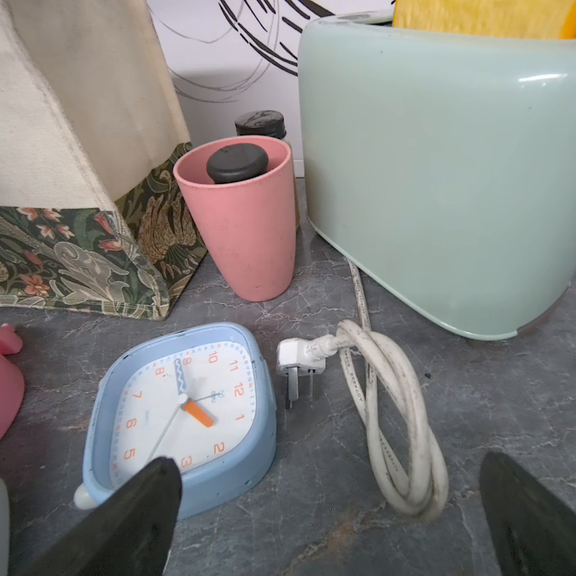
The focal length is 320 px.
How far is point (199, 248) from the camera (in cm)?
31.8
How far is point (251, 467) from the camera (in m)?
0.16
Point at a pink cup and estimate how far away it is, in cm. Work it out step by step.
Position in the image: (241, 212)
Endpoints: (202, 236), (294, 197)
Span in the image = sqrt((294 - 202)^2 + (236 - 197)^2) = 100 px
True span: about 6.8 cm
Depth = focal length * true span / span in the image = 320 * 6.8 / 100 = 21.8 cm
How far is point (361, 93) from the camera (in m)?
0.20
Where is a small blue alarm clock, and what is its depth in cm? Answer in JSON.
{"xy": [186, 397], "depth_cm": 18.1}
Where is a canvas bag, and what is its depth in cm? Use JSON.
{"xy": [33, 135], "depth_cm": 18.2}
